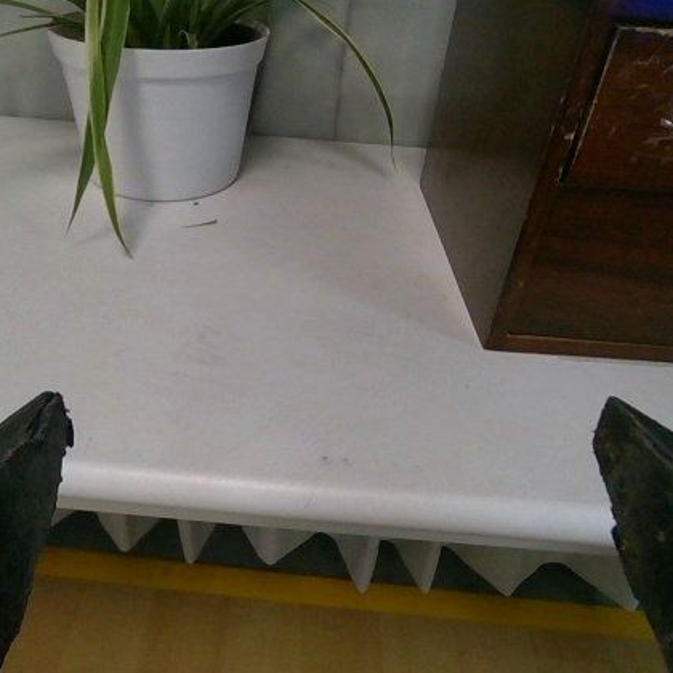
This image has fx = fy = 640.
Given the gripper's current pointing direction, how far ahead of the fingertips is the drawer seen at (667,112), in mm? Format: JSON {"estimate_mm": 239}
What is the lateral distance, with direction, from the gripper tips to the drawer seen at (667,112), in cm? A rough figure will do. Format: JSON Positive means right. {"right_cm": 19}
